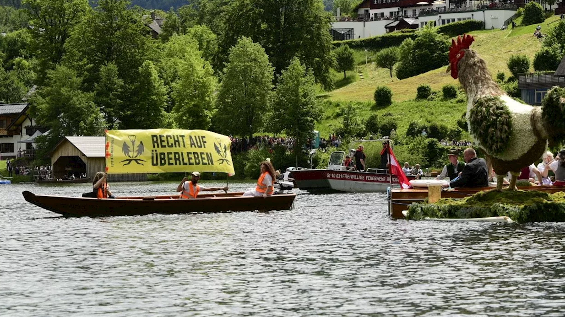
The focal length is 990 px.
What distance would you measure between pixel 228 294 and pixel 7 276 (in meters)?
6.14

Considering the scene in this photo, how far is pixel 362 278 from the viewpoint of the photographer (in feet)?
69.9

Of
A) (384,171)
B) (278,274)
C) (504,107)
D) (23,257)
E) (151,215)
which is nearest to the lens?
(278,274)

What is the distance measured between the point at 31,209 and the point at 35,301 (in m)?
28.9

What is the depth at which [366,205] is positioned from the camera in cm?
4414

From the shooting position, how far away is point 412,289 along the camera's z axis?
65.1ft

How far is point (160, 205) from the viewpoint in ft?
129

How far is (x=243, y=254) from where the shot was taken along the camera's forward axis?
26114 mm

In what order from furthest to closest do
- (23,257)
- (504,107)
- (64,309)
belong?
(504,107) > (23,257) > (64,309)

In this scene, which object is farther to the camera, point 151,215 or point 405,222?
point 151,215

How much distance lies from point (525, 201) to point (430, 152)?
46.5 m

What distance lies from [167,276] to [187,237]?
837 cm

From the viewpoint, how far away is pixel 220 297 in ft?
63.9

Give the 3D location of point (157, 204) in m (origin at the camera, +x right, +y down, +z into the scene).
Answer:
(-4.95, 1.81, 39.11)

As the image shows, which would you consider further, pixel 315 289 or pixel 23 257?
pixel 23 257

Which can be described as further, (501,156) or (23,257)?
(501,156)

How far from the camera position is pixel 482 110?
32.1 metres

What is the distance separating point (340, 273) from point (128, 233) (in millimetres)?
12246

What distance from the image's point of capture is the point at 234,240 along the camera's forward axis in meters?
29.4

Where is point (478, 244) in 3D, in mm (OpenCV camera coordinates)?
(5248, 2296, 26510)

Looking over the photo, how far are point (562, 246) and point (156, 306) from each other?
1167 cm

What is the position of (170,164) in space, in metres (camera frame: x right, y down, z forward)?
(-4.68, 0.25, 41.39)

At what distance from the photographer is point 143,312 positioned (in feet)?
58.9
